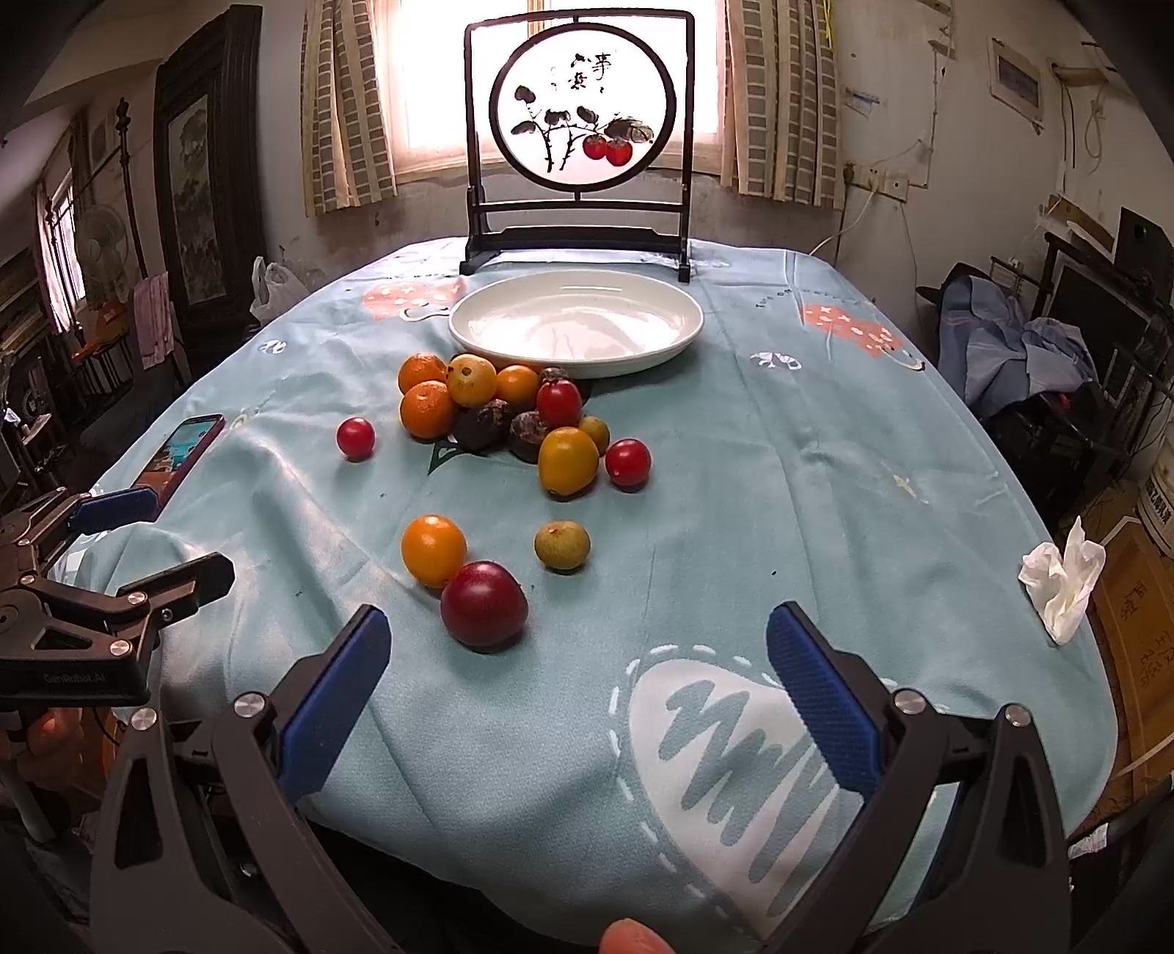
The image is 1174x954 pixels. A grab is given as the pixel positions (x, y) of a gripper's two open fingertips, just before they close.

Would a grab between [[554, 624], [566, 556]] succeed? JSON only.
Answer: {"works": false, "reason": "finger_hits_object"}

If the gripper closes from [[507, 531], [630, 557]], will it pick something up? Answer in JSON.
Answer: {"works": true}

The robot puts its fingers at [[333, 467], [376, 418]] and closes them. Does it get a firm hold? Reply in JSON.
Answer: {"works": true}

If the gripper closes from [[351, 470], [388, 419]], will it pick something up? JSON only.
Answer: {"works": false, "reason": "slips"}

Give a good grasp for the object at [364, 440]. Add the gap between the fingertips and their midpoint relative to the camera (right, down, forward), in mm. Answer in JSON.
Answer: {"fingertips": [[325, 440], [394, 443]], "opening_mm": 67, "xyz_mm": [-170, -29, 312]}

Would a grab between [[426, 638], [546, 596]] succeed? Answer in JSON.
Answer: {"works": true}

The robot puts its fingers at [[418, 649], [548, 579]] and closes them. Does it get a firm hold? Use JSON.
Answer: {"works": true}

